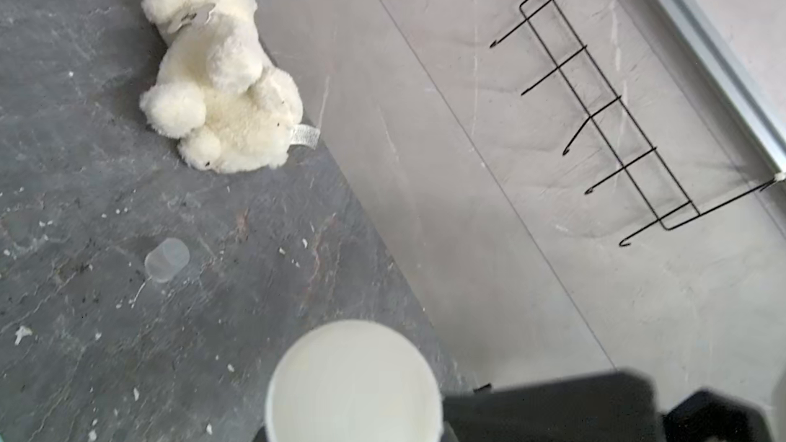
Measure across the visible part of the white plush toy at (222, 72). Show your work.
Real size ≈ 12.9 cm
Endpoints: (158, 71), (288, 74)
Size in the image = √((288 - 158)² + (74 - 71)²) = 130 px
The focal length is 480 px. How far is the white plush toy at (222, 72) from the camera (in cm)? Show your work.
Distance = focal length × real size / size in the image = 480 × 12.9 / 130 = 47.6 cm
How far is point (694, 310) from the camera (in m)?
0.63
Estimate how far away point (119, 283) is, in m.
0.36
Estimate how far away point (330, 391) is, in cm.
6.2
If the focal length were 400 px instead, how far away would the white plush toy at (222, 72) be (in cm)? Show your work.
Distance = focal length × real size / size in the image = 400 × 12.9 / 130 = 39.7 cm
